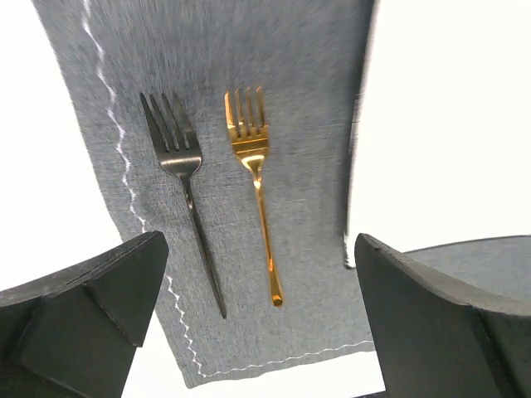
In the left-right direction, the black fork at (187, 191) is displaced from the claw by 5.1 centimetres to the left.
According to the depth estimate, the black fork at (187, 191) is 21.6 centimetres from the camera.
